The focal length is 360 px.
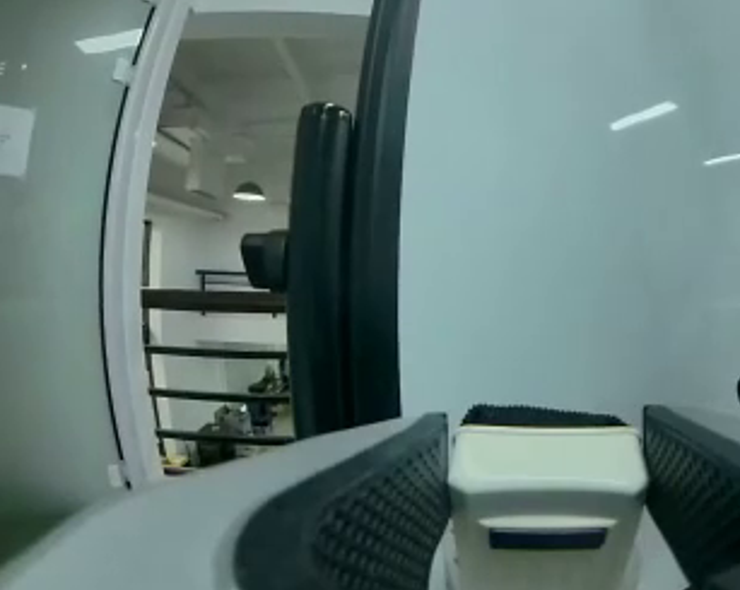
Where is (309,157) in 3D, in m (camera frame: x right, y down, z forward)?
(-0.024, -0.048, 0.134)

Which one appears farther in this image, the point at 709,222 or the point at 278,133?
the point at 278,133

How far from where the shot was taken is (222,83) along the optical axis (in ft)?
11.65

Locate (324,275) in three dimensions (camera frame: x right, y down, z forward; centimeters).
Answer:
(-1.6, -0.7, 13.7)

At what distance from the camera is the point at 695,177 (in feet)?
0.47

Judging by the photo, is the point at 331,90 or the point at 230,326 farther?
the point at 230,326

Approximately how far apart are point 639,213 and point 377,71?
0.479 feet

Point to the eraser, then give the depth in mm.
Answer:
[543,559], 79 mm

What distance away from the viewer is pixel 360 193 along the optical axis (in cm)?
13.9

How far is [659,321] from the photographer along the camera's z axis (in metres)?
0.15

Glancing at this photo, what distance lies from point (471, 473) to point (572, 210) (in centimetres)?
12.5

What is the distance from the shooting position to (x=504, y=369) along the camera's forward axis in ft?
0.49

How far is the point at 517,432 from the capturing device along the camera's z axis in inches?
3.47

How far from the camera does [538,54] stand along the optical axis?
0.455 ft

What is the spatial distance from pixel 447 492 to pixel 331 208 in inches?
3.90

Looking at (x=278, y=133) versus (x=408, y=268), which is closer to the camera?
(x=408, y=268)

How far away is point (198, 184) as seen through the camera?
4393mm

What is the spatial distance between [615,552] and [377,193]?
14.2cm
